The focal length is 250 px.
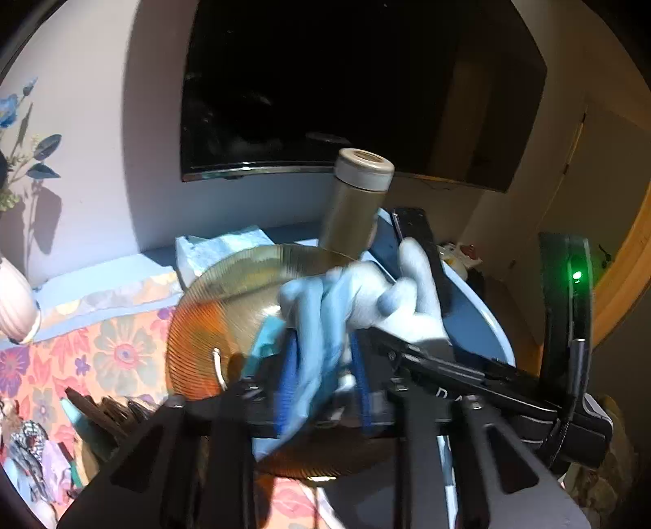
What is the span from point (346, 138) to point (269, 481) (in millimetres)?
400

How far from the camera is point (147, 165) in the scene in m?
0.27

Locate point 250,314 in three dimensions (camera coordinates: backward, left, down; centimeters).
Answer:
(-30.8, 9.2, 5.5)

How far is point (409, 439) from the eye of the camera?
0.176ft

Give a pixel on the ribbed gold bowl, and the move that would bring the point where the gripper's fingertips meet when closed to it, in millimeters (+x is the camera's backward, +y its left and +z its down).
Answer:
(212,309), offset (-147, 133, 11)

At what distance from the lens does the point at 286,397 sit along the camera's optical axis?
0.08 metres

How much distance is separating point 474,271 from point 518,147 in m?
0.70

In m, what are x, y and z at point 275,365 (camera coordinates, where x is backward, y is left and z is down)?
(-0.093, 0.019, 0.037)

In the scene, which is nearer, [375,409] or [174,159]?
[375,409]

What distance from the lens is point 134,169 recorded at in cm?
26.0

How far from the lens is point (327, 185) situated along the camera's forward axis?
0.47 metres

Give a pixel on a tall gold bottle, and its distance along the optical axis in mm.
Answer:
(356, 204), 289 mm

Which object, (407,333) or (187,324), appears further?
(187,324)

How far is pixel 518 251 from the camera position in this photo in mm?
1830

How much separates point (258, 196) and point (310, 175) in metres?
0.10

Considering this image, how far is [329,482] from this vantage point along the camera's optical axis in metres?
0.18

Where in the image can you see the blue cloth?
(315, 366)

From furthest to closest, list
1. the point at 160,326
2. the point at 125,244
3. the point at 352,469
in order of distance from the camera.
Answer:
the point at 125,244, the point at 160,326, the point at 352,469

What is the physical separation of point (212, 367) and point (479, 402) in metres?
0.25

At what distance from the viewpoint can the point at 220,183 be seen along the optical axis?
35.8 cm
